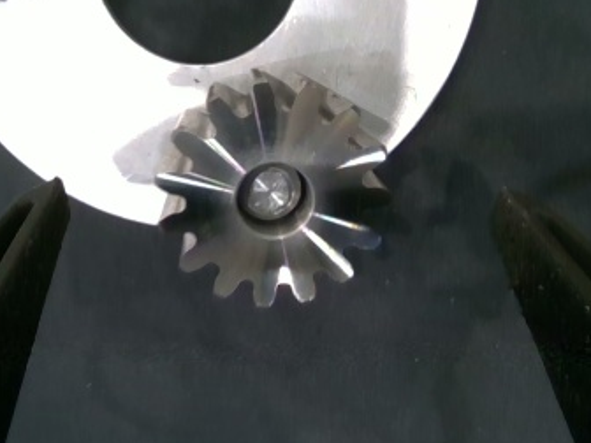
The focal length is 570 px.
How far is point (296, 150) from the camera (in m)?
0.12
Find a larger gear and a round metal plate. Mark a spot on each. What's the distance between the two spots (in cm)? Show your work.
Larger gear: pixel (273, 180), depth ≈ 12.3 cm
Round metal plate: pixel (81, 99), depth ≈ 14.5 cm
Difference across the image ≈ 5.2 cm
Depth difference = 14.5 - 12.3 = 2.2 cm
Straight-line distance = √(difference across the image² + depth difference²) = √(5.2² + 2.2²) = 5.6 cm
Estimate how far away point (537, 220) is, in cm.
11.2
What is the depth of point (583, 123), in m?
0.16
